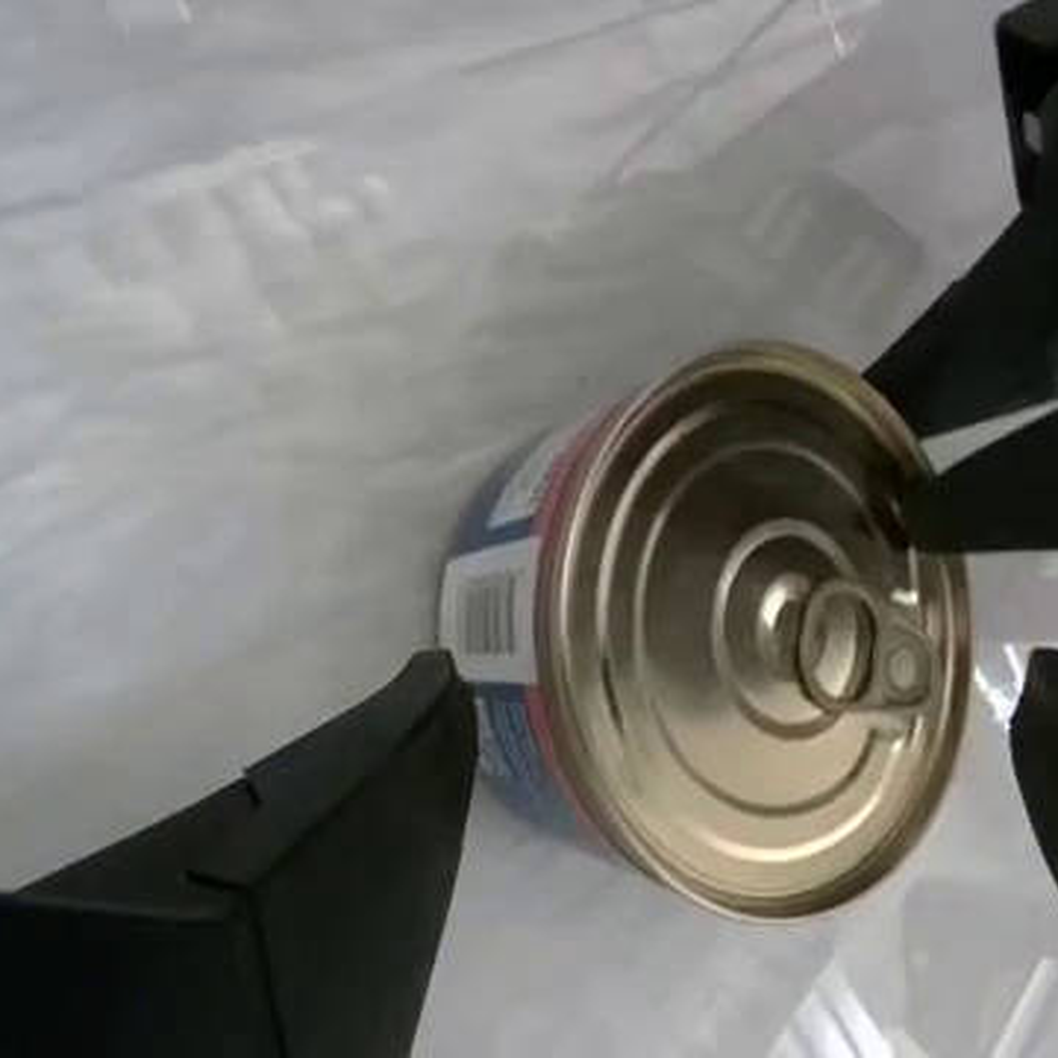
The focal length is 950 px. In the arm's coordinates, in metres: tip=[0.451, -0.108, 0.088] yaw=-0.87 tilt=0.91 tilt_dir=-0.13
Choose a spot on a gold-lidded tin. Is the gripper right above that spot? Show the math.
Gold-lidded tin: pixel (700, 627)
Going straight down, the gripper lands at: (632, 709)
Offset right in the picture ≈ 0.012 m
Offset up in the picture ≈ 0.011 m
Picture right, in the arm's axes = (cos(yaw), sin(yaw)) = (cos(-0.87), sin(-0.87)) = (0.645, -0.764)
Picture up, in the arm's axes = (-sin(yaw), cos(yaw)) = (0.764, 0.645)
Move = offset right * picture right + offset up * picture up = 0.012 * (0.645, -0.764) + 0.011 * (0.764, 0.645) = (0.016, -0.002) m
Target = tip + move = (0.451, -0.108) + (0.016, -0.002) = (0.467, -0.110) m
Distance to move = sqrt(0.016^2 + (-0.002)^2) = 0.016 m
Lined up (within 0.02 m)? 0.016 < 0.02, so yes
